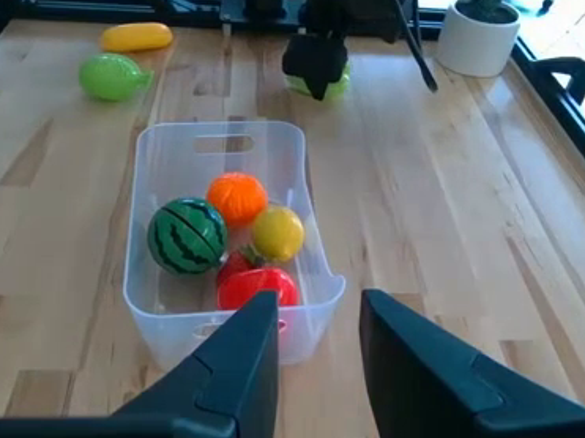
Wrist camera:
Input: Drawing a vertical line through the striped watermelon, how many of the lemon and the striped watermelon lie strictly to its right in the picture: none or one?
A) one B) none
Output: A
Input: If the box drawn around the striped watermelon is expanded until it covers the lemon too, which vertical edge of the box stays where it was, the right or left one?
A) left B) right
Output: A
